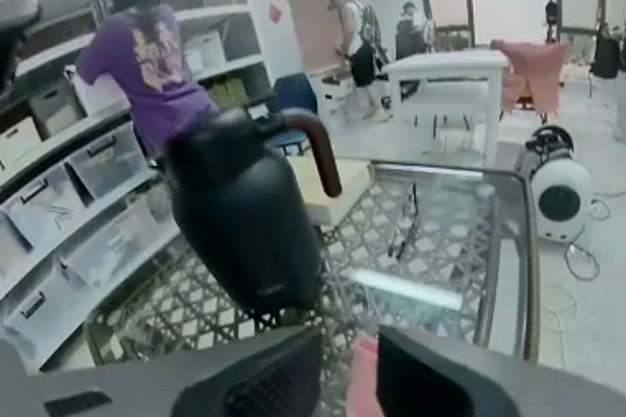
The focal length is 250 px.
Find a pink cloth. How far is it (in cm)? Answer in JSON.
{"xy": [534, 69], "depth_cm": 149.4}
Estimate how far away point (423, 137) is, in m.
2.35
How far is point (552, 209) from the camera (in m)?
0.90
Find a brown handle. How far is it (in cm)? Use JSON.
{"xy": [298, 119], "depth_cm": 23.4}
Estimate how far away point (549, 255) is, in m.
0.98
